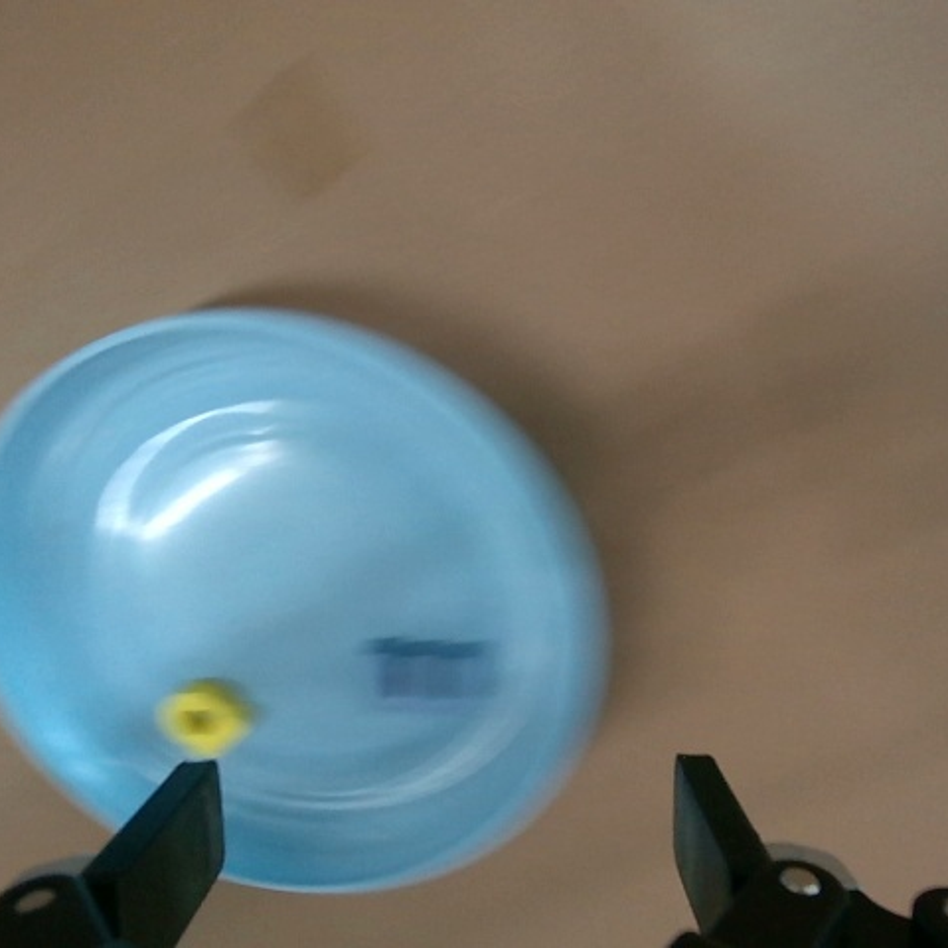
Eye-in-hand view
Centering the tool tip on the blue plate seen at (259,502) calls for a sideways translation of 65 mm left.
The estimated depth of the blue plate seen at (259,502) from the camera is 241 mm.
